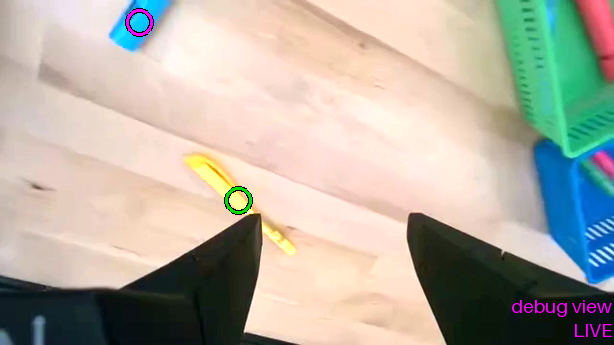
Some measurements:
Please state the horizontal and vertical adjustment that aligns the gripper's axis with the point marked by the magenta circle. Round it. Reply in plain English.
The offset is 5 inches to the left and 3 inches up.

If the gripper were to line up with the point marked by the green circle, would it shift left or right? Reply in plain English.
Left for the point marked by the green circle.

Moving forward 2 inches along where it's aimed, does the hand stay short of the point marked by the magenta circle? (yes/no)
yes

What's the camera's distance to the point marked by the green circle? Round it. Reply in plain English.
Roughly 11 inches.

